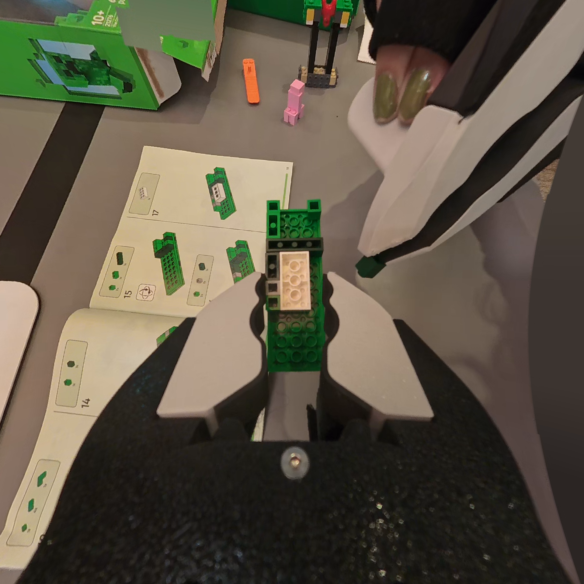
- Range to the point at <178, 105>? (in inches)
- It's 12.5 inches away.
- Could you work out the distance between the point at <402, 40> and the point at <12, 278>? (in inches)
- 13.9 inches
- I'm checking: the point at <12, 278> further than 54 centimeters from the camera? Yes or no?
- No.
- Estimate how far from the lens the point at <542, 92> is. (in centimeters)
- Maybe 7.5 centimeters.
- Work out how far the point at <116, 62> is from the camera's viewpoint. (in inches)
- Close to 10.3 inches.
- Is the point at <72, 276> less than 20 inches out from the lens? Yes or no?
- Yes.
